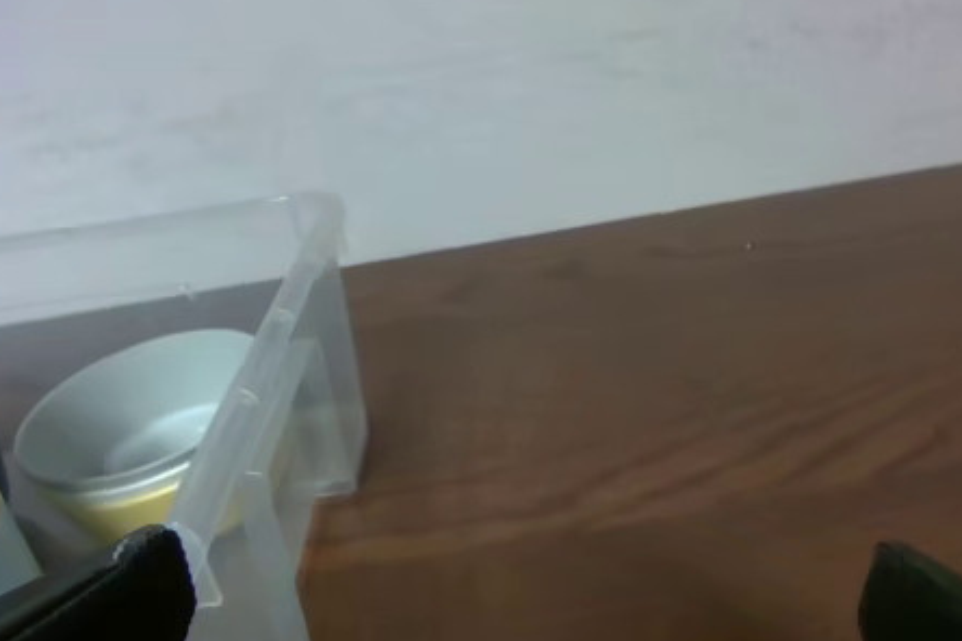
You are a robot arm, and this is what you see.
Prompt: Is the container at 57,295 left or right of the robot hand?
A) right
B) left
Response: B)

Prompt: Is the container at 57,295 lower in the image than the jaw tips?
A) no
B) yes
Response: A)

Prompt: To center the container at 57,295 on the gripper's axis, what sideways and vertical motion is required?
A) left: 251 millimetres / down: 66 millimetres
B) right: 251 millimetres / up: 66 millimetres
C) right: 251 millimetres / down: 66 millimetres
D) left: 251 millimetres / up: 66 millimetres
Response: A)

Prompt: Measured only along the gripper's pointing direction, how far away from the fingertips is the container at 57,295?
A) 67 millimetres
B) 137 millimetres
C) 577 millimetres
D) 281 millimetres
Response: D)

